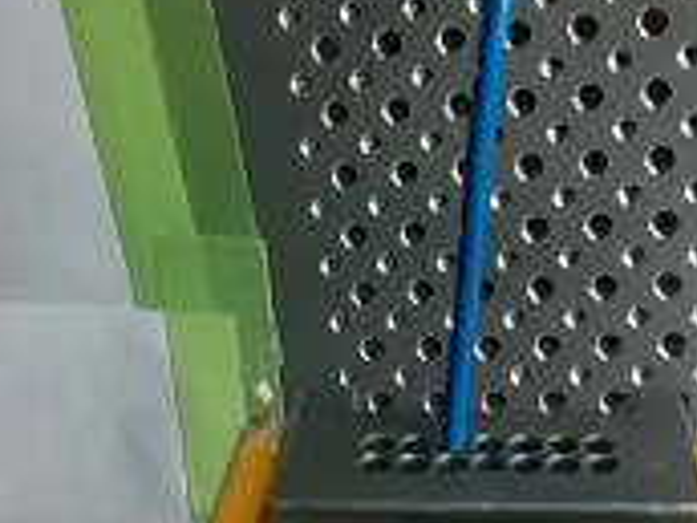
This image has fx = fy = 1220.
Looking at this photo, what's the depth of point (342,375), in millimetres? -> Approximately 418 mm
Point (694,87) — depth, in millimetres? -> Approximately 347 mm
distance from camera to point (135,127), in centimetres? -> Approximately 41.0 cm
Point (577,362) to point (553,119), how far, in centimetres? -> Approximately 8.0 cm
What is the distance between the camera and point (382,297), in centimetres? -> Approximately 40.2 cm
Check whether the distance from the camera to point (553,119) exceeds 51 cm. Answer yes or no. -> No
